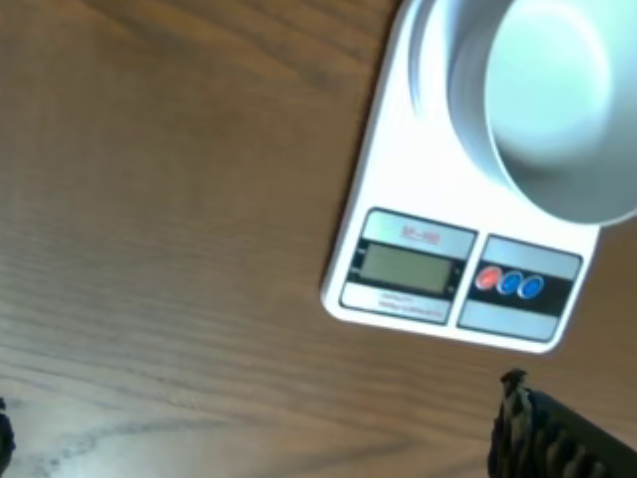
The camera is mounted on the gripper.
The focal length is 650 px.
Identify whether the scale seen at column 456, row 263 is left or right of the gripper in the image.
For the scale seen at column 456, row 263, it's right.

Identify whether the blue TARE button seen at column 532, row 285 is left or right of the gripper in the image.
For the blue TARE button seen at column 532, row 285, it's right.

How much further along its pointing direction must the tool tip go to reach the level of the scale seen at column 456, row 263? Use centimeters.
22.6 cm.

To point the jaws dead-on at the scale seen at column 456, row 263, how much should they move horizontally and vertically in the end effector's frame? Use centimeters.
The in-plane displacement from the gripper axis to the scale seen at column 456, row 263 amounts to 10.8 cm right and 11.3 cm down.

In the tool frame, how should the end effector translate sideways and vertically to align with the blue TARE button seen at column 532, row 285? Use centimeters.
The sideways and vertical offset from the gripper's axis to the blue TARE button seen at column 532, row 285 is 15.6 cm right and 13.3 cm down.

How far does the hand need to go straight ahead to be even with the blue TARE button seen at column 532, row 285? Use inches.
That'd be 9.2 in.

